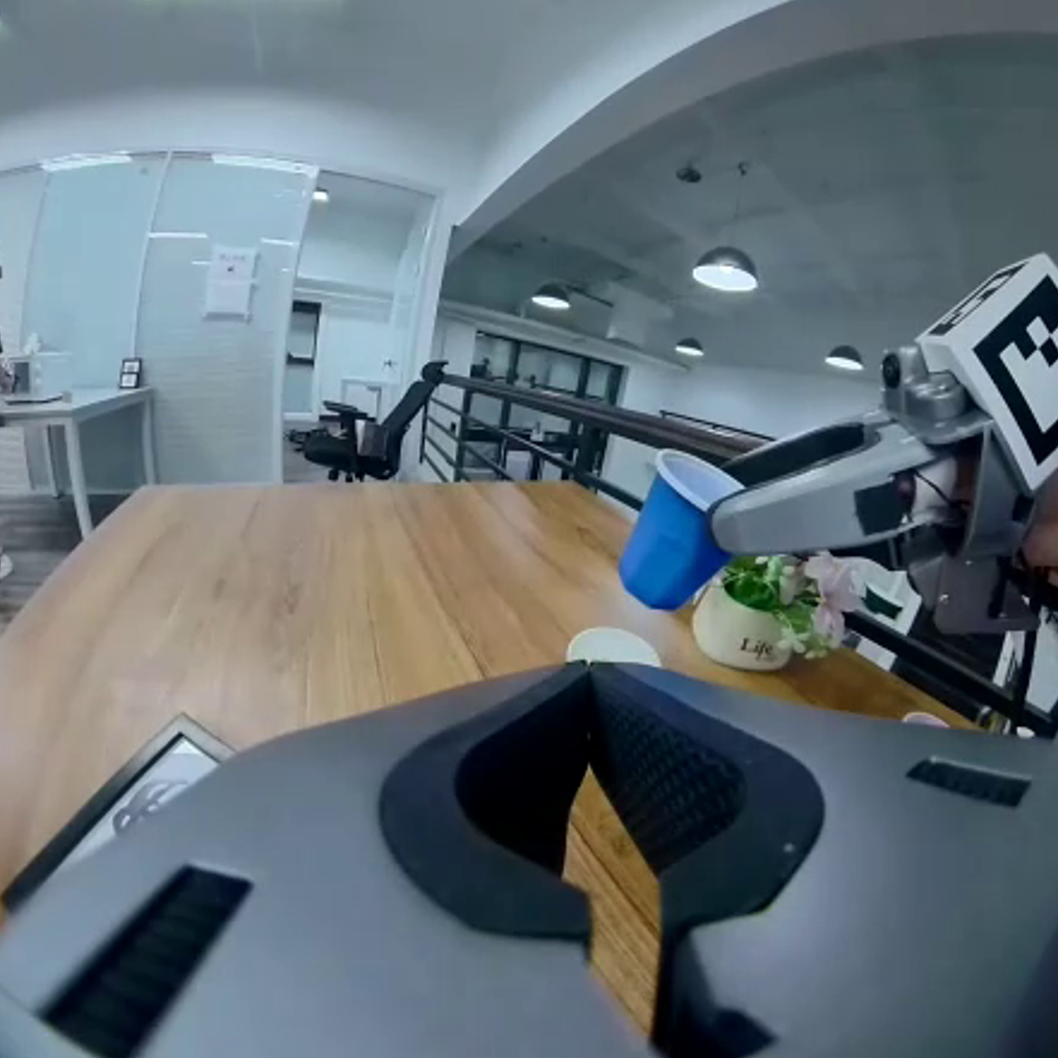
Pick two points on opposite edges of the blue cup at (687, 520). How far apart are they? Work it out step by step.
Real size ~ 9.2 cm
Endpoints: (657, 608), (708, 463)
Size in pixels = sqrt((708 - 657)**2 + (608 - 463)**2) = 154 px
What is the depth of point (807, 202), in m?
2.564
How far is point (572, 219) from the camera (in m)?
3.908
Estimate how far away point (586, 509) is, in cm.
82.6
